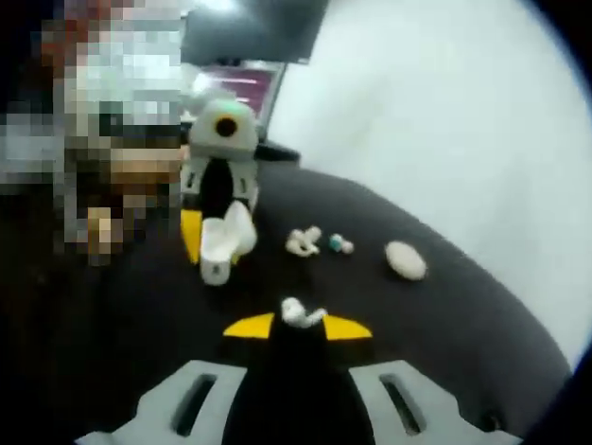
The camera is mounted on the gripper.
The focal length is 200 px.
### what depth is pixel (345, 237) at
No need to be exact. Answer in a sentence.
Looking through the camera, pixel (345, 237) is about 11 inches away.

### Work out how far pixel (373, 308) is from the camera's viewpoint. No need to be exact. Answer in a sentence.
Pixel (373, 308) has a depth from the camera of 6 inches.

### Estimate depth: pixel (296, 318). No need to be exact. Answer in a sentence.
Pixel (296, 318) has a depth from the camera of 5 inches.

